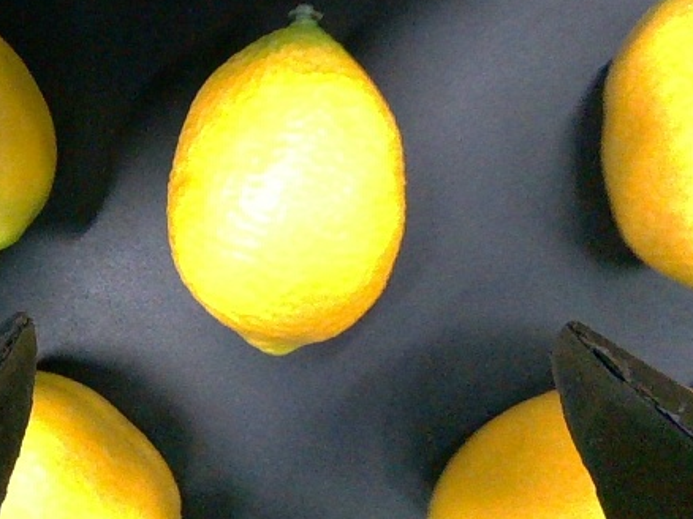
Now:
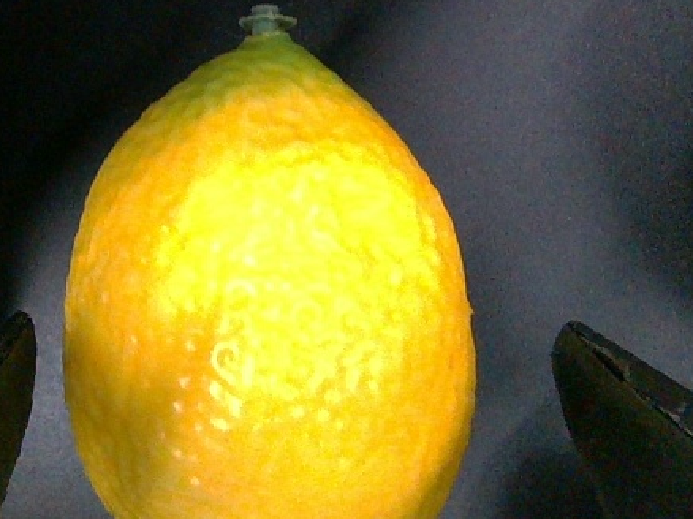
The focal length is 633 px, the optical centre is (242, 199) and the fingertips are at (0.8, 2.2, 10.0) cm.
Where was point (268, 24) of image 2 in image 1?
[305, 16]
